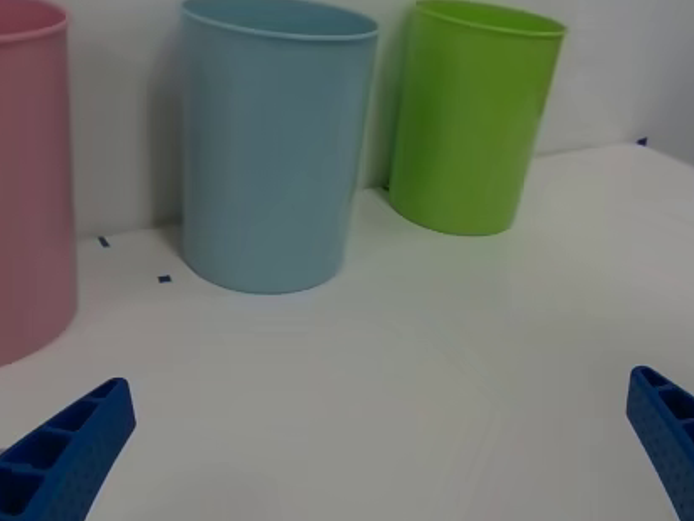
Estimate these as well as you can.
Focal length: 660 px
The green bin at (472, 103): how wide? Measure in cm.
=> About 14.6 cm across.
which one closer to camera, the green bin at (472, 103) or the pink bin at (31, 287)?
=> That's the pink bin.
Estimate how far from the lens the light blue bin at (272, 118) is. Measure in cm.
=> Its depth is about 49.6 cm.
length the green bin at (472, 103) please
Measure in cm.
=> Around 25.6 cm, longest side.
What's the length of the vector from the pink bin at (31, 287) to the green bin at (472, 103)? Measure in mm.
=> Around 414 mm.
